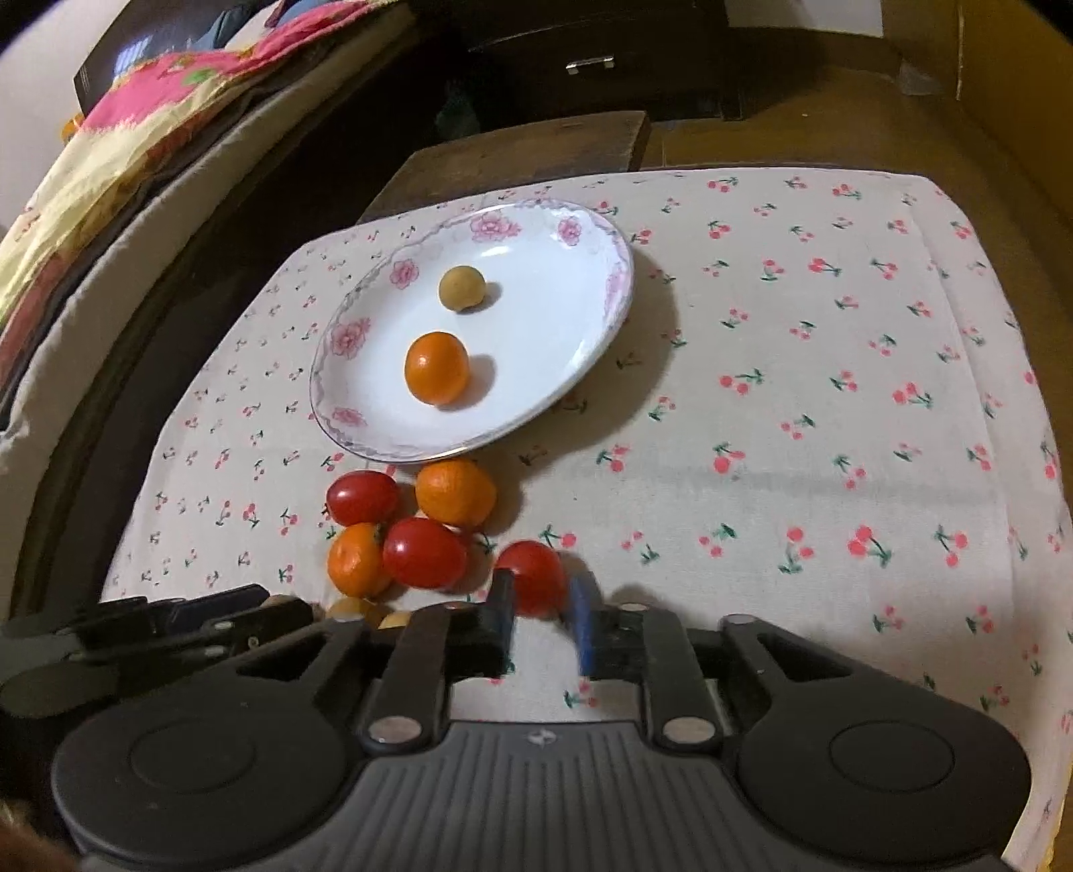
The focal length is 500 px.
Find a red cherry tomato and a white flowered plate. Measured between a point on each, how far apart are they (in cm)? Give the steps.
Red cherry tomato: at (426, 555), depth: about 19.4 cm
White flowered plate: at (556, 267), depth: about 27.0 cm
Offset in the image plane: about 15.9 cm
Depth offset = 27.0 - 19.4 = 7.6 cm
Straight-line distance = sqrt(offset in the image plane^2 + depth offset^2) = sqrt(15.9^2 + 7.6^2) = 17.6 cm
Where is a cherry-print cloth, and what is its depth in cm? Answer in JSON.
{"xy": [810, 431], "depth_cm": 18.6}
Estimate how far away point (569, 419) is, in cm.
22.8
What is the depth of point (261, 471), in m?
0.285
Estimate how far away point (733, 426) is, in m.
0.200
